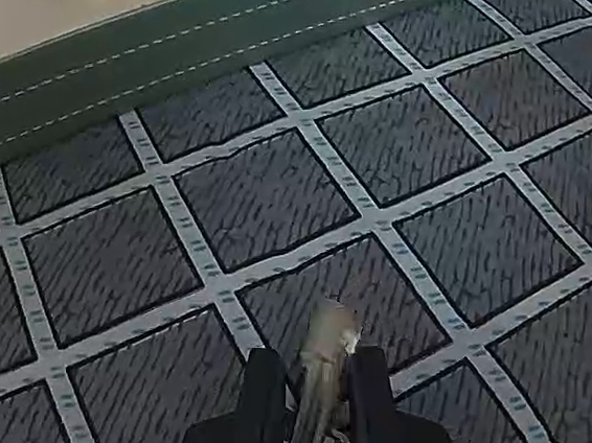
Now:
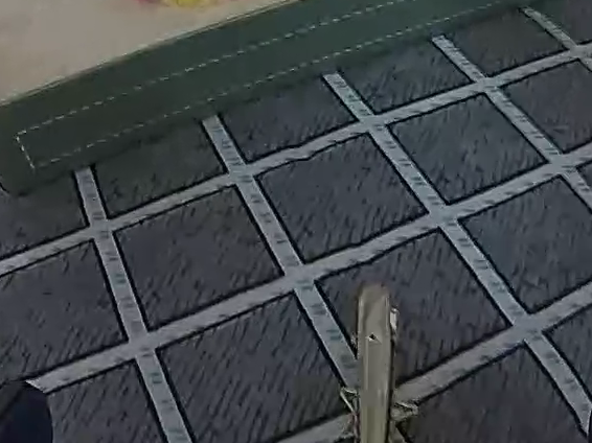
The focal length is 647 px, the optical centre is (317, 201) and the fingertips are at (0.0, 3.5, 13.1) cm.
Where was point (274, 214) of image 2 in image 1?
[193, 219]
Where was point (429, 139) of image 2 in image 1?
[361, 135]
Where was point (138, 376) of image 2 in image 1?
[48, 399]
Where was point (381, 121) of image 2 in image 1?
[310, 116]
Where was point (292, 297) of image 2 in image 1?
[211, 310]
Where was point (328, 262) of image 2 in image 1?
[251, 271]
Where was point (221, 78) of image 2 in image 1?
[138, 70]
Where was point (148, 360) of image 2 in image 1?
[58, 381]
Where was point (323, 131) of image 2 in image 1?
[248, 126]
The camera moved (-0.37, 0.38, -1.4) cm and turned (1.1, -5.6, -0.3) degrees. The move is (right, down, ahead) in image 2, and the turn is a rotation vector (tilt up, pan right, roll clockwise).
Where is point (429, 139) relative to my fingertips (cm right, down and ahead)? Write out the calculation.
Same point in image 1: (361, 135)
Lens distortion: small
With the camera's turn undone = (361, 135) rotated by (-1.1, 5.6, 0.3) degrees = (425, 147)
Parallax in y = 147 - 139 = 8 px, too small to triangulate
Depth by eye ≈ 19.2 cm
Right of the camera = (x - centre x) · depth / focal length = (429 - 317) · 19.2 / 647 = 3.3 cm
Down from the camera = (y - centre y) · depth / focal length = (139 - 201) · 19.2 / 647 = -1.8 cm
From the fingertips = (right, down, depth) - fingertips = (3.3, -1.8, 19.2) - (0.0, 3.5, 13.1) = (3.3, -5.3, 6.1) cm
Is that point where the fingertips would close? no
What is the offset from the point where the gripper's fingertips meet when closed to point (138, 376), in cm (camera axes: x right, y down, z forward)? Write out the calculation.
Same point in image 1: (48, 399)
Lens distortion: too large to triangulate
Depth by eye ≈ 14.8 cm
Right of the camera ≈ -4.3 cm
Down from the camera ≈ 4.2 cm
From the fingertips = (right, down, depth) - fingertips = (-4.3, 4.2, 14.8) - (0.0, 3.5, 13.1) = (-4.3, 0.7, 1.7) cm
Is that point where the fingertips would close? no
